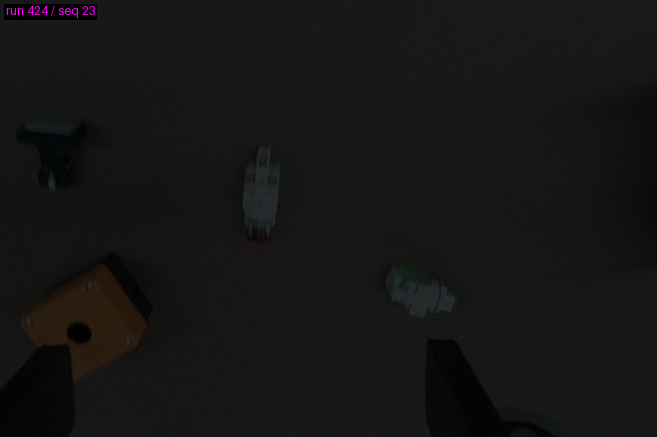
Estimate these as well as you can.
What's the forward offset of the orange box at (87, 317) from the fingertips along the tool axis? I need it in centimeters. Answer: Approx. 33.3 cm.
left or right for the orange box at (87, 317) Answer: Left.
